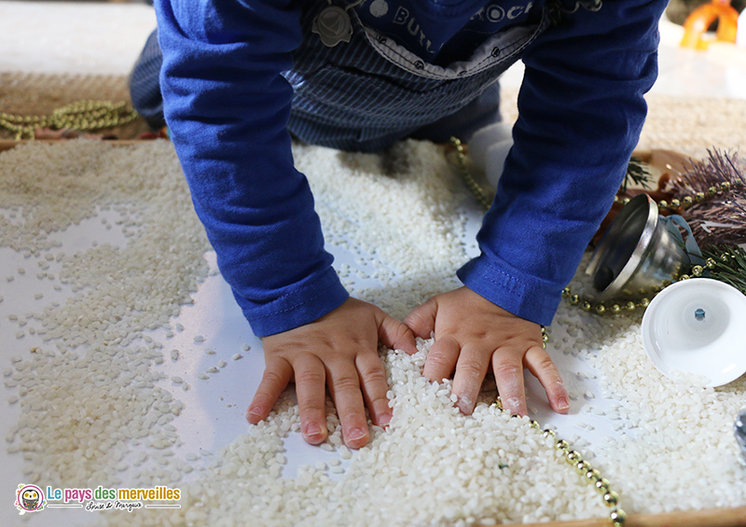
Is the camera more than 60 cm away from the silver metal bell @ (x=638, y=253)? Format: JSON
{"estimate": false}
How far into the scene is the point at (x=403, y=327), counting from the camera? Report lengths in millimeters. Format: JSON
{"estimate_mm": 445}
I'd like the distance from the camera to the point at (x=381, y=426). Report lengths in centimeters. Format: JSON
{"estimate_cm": 40.0}
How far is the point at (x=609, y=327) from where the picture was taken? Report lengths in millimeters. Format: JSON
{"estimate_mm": 470}
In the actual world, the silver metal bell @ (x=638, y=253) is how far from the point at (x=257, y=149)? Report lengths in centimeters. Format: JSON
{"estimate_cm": 21.1}
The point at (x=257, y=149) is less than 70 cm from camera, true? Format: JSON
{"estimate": true}
